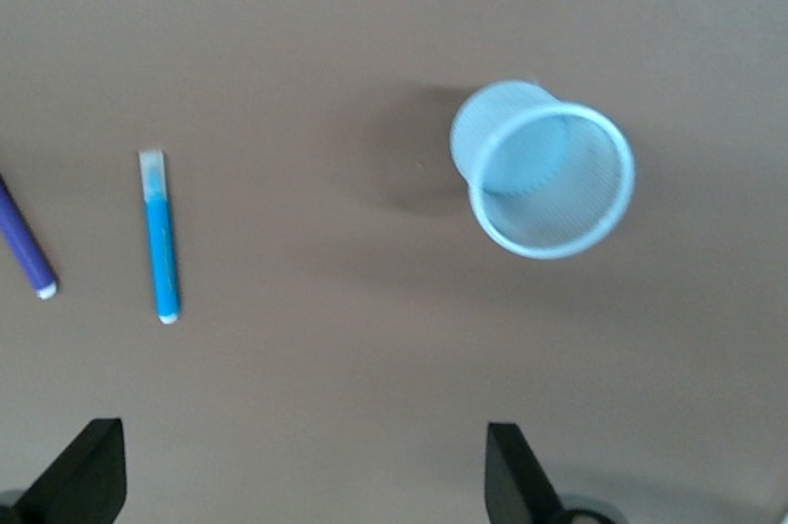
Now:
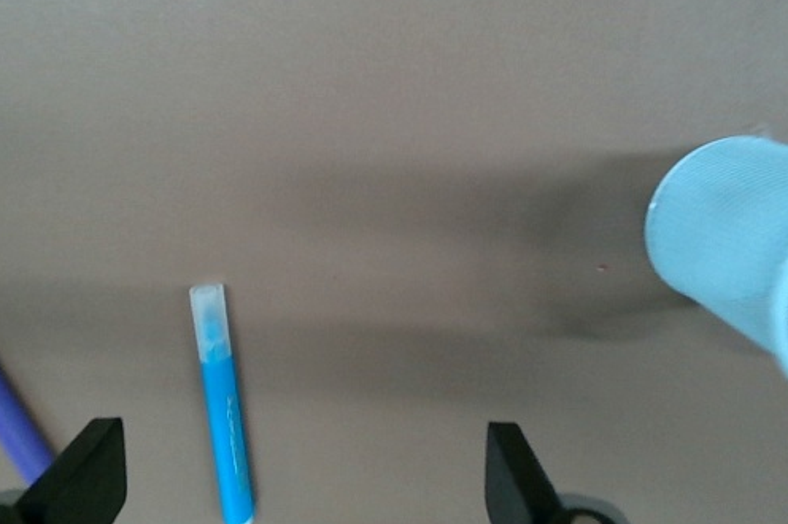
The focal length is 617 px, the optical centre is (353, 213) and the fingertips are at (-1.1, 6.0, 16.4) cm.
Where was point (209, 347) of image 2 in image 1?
[151, 192]
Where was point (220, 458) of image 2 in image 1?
[156, 269]
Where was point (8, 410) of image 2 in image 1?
[17, 229]
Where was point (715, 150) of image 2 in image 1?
[494, 89]
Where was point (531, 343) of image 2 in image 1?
[371, 212]
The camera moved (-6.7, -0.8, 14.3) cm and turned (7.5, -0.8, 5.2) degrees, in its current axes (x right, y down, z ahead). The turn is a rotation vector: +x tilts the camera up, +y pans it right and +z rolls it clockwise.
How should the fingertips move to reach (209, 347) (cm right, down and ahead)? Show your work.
Same point in image 1: (151, 192)
Lens distortion: small
Corrected for the turn = (151, 192) rotated by (-7.5, 0.8, -5.2) degrees = (162, 291)
Disparity in y = 291 − 347 = -56 px
Pixels from centre = 291 − 213 = 78 px
Depth = (focal length × move down − pixels from centre × move ahead) ÷ disparity = (617 × (-0.8) − 78 × 14.3) ÷ (-56) = (-493.6 − 1115.4) ÷ (-56) = -1609 ÷ (-56) = 28.7 cm
Right of the camera = (x − centre x) × depth ÷ focal length = (209 − 353) × 28.7 ÷ 617 = -6.7 cm
Down from the camera = (y − centre y) × depth ÷ focal length = (347 − 213) × 28.7 ÷ 617 = 6.2 cm
From the fingertips = (right, down, depth) − fingertips = (-6.7, 6.2, 28.7) − (-1.1, 6.0, 16.4) = (-5.6, 0.2, 12.3) cm
Between the fingers? no
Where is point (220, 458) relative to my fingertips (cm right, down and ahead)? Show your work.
Same point in image 1: (156, 269)
Lens distortion: small
Corrected for the turn = (156, 269) rotated by (-7.5, 0.8, -5.2) degrees = (171, 369)
Disparity in y = 369 − 458 = -89 px
Pixels from centre = 369 − 213 = 156 px
Depth = (focal length × move down − pixels from centre × move ahead) ÷ disparity = (617 × (-0.8) − 156 × 14.3) ÷ (-89) = (-493.6 − 2230.8) ÷ (-89) = -2724.4 ÷ (-89) = 30.6 cm
Right of the camera = (x − centre x) × depth ÷ focal length = (220 − 353) × 30.6 ÷ 617 = -6.6 cm
Down from the camera = (y − centre y) × depth ÷ focal length = (458 − 213) × 30.6 ÷ 617 = 12.2 cm
From the fingertips = (right, down, depth) − fingertips = (-6.6, 12.2, 30.6) − (-1.1, 6.0, 16.4) = (-5.5, 6.2, 14.2) cm
Between the fingers? no
